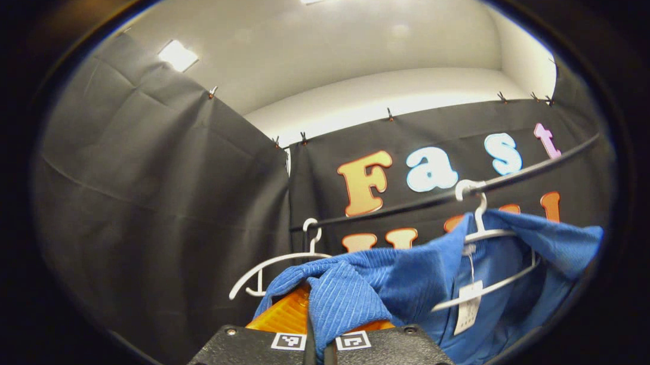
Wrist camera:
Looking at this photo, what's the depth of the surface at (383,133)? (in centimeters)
91.7
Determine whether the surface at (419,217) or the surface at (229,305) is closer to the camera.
surface at (229,305)
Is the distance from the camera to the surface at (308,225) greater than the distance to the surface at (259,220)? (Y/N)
N
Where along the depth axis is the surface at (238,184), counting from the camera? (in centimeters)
74.6
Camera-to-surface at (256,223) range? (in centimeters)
76.3
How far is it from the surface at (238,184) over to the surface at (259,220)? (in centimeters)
20.3
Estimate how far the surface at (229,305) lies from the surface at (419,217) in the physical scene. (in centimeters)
80.4
